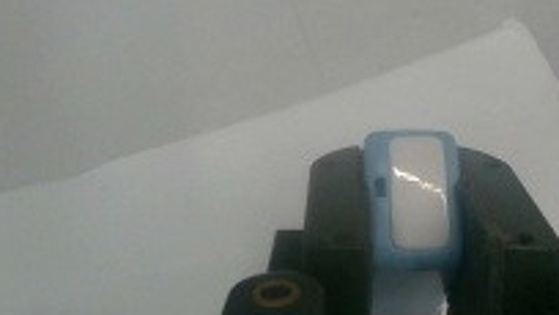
[INFO] the blue stamp at (409,206) camera range (m): 0.086
[INFO] depth of the surface at (61,179) (m): 0.153
[INFO] distance between the blue stamp at (409,206) and the surface at (50,146) (m): 0.106
[INFO] the surface at (184,286) camera depth (m): 0.136
